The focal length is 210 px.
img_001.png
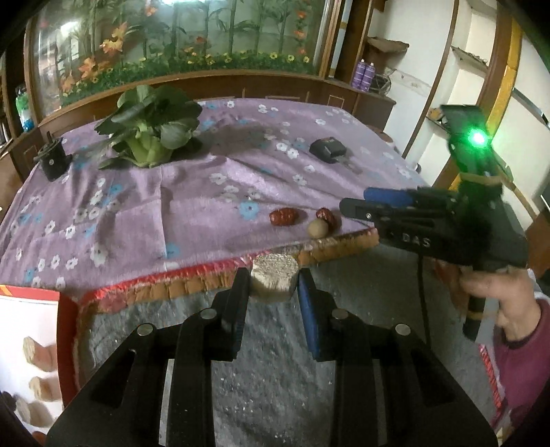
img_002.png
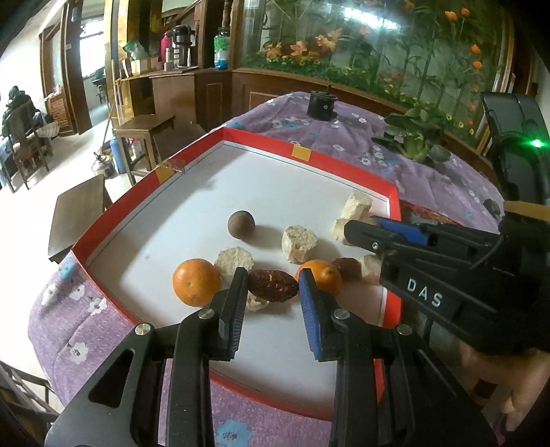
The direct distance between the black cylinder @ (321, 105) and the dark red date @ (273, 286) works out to 0.445 m.
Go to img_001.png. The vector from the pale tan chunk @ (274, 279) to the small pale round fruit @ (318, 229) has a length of 0.109 m.
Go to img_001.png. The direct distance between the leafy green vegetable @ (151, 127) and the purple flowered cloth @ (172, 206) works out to 0.112 m.
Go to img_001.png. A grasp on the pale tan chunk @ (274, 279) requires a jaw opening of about 0.025 m.
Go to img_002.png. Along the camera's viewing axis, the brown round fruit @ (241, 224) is 0.172 m out.
